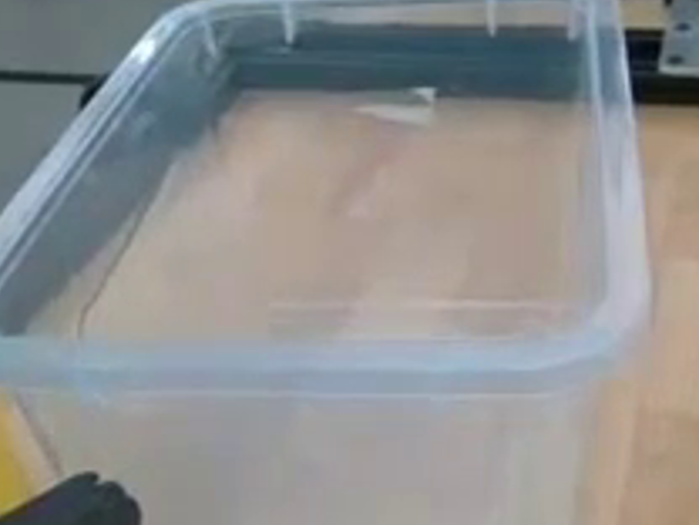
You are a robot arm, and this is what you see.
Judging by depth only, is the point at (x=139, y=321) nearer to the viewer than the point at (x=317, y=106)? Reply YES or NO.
YES
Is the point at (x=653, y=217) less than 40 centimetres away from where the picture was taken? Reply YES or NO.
NO
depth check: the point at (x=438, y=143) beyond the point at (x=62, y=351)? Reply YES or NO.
YES
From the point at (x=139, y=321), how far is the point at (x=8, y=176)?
223.7 centimetres
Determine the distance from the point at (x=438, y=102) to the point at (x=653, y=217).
16.2 centimetres
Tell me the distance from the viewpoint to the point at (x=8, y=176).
250.0 centimetres
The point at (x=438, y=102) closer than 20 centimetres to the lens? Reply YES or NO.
NO
